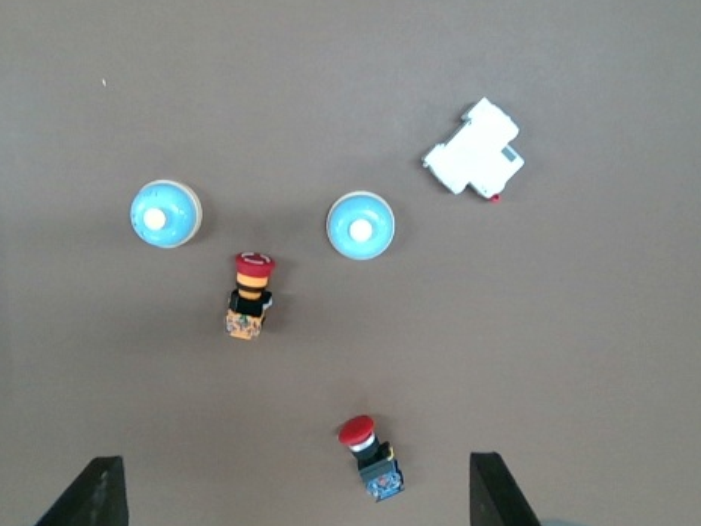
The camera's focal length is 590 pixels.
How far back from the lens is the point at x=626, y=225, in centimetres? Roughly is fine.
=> Approximately 55 centimetres
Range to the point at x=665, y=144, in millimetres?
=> Approximately 537 millimetres
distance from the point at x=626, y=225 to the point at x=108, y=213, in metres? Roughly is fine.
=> Approximately 0.49 metres
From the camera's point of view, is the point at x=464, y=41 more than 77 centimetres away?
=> No
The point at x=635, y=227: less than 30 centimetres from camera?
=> No
